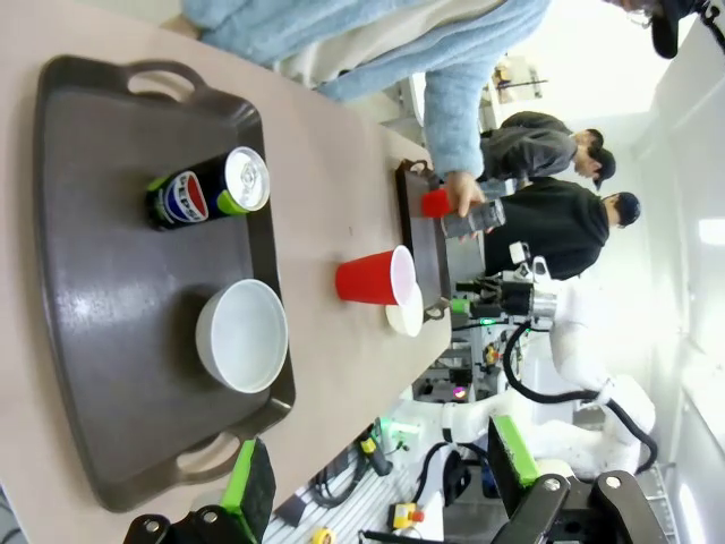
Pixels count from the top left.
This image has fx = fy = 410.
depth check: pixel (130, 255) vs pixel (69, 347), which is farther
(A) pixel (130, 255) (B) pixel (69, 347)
(A) pixel (130, 255)
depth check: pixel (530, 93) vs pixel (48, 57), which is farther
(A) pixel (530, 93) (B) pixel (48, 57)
(A) pixel (530, 93)
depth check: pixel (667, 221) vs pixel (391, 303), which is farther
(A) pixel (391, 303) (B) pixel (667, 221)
(B) pixel (667, 221)
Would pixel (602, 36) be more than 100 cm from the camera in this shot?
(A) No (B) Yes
(B) Yes
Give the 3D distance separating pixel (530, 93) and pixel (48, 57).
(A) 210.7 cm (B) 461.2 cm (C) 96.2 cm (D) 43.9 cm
(B) 461.2 cm
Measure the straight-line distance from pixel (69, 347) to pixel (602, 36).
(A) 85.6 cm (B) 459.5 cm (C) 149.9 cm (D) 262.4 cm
(B) 459.5 cm
